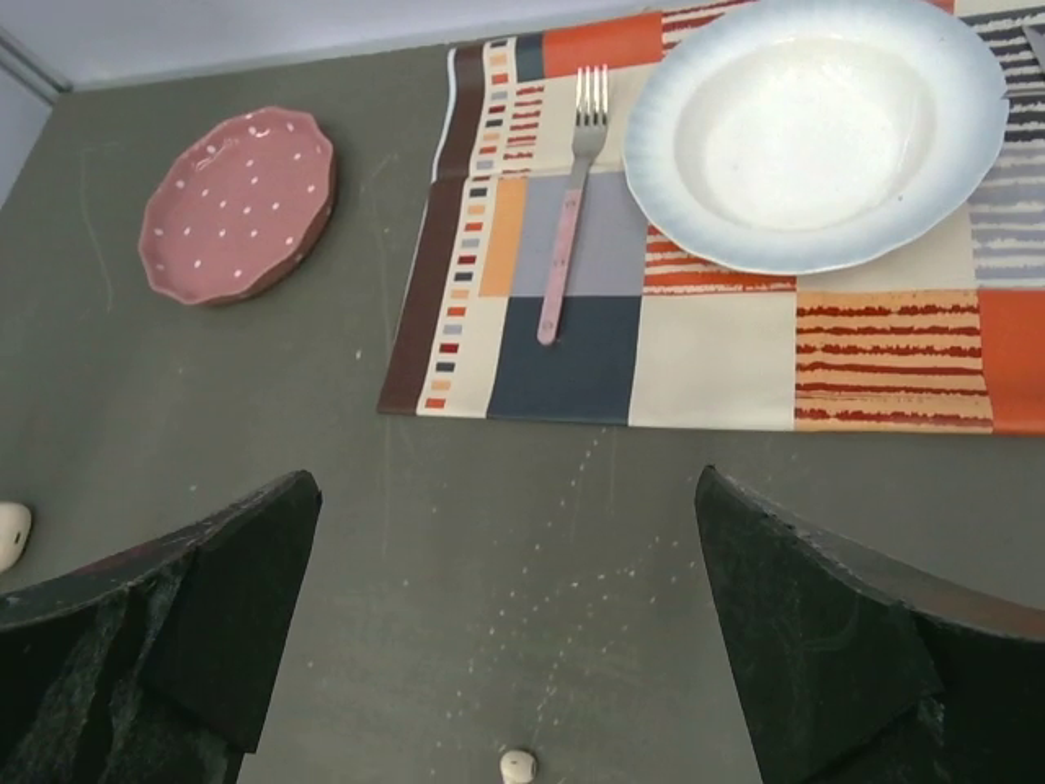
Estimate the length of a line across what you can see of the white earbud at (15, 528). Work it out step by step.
Physical size ~ 4.4 cm
Edges: (15, 503), (15, 561)
Size in the image = 561 - 503 = 58 px
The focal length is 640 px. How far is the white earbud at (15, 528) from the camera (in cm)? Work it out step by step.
Distance from the camera = focal length * physical size / size in the image = 640 * 4.4 / 58 = 48.6 cm
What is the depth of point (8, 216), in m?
0.685
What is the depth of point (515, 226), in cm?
46.2
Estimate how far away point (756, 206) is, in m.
0.390
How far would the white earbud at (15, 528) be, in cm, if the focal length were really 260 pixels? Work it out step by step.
Distance from the camera = focal length * physical size / size in the image = 260 * 4.4 / 58 = 19.7 cm
